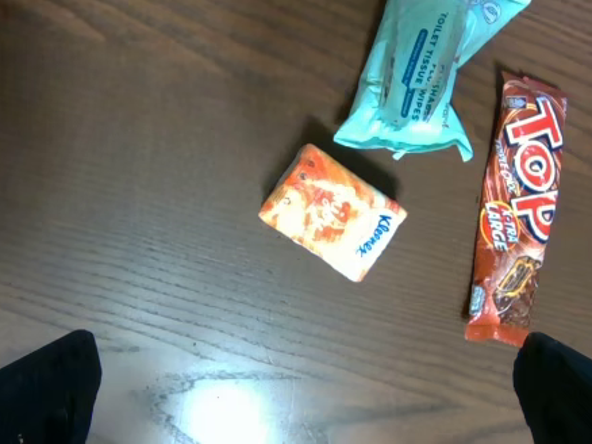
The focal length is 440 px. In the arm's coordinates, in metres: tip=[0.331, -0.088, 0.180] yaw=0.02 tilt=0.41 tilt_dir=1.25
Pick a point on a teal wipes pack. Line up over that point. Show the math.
Teal wipes pack: at (453, 4)
Spot straight below the gripper: (261, 233)
Error right in the image ≈ 0.104 m
Error up in the image ≈ 0.134 m
Image right, in the arm's axes = (cos(yaw), sin(yaw)) = (cos(0.02), sin(0.02)) = (1.000, 0.020)
Image up, in the arm's axes = (-sin(yaw), cos(yaw)) = (-0.020, 1.000)
Move = error right × image right + error up × image up = 0.104 × (1.000, 0.020) + 0.134 × (-0.020, 1.000) = (0.101, 0.136) m
Goal = tip + move = (0.331, -0.088) + (0.101, 0.136) = (0.432, 0.048) m
Length of the move = √(0.101² + 0.136²) = 0.169 m
Lined up already (within 0.02 m)? 0.169 ≥ 0.02, so no
